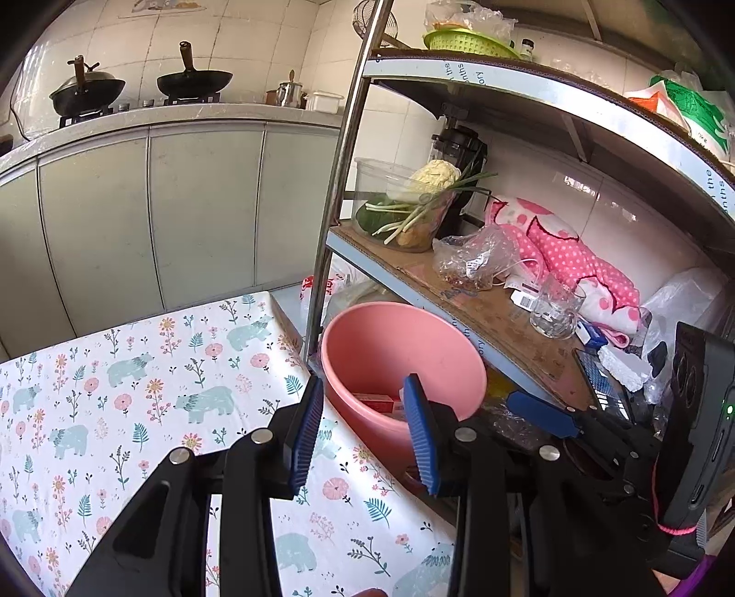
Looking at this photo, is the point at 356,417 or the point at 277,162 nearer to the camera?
the point at 356,417

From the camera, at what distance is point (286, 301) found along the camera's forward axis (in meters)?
1.193

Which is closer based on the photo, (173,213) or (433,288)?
(433,288)

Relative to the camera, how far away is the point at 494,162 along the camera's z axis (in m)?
0.649

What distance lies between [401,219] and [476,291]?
0.650ft

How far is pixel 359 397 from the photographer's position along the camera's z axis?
0.476m

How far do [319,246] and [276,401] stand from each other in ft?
1.475

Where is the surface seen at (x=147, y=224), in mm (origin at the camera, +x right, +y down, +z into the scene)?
(-686, -277, 667)

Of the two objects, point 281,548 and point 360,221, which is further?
point 360,221

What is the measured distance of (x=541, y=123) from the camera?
47.1 centimetres

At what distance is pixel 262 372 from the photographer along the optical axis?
298mm

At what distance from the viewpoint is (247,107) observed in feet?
2.163

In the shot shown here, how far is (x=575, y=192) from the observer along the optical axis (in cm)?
51.3

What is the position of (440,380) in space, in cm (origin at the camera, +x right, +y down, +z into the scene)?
(12.5, 11.4, 45.5)

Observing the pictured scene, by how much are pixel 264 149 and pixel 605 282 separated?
3.458 feet

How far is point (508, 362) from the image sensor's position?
0.376 meters

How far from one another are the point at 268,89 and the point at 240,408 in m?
1.532
